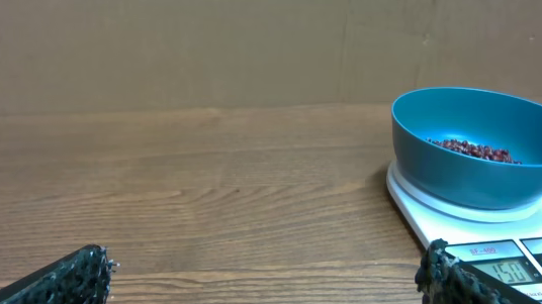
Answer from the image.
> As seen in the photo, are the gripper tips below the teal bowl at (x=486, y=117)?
Yes
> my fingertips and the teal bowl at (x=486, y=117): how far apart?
39.2cm
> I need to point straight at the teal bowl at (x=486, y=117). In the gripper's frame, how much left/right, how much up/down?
25.6cm right, 6.3cm down
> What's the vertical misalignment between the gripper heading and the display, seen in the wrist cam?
13.6cm down
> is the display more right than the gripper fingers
Yes
